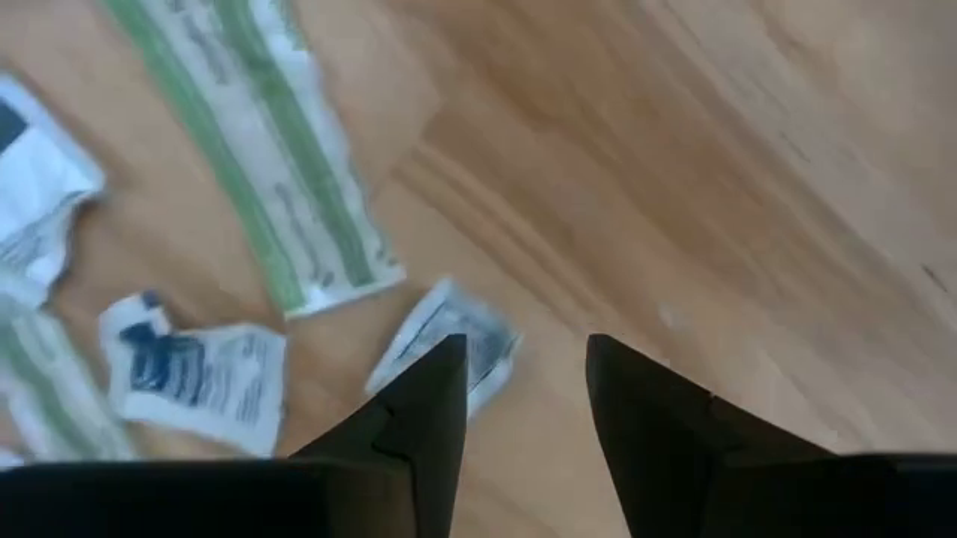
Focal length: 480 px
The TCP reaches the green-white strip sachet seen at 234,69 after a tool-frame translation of 0.065 meters left, 0.060 meters up and 0.014 meters forward.
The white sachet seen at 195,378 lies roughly 0.094 meters from the fingertips.
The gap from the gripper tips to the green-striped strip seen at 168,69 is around 0.101 meters.
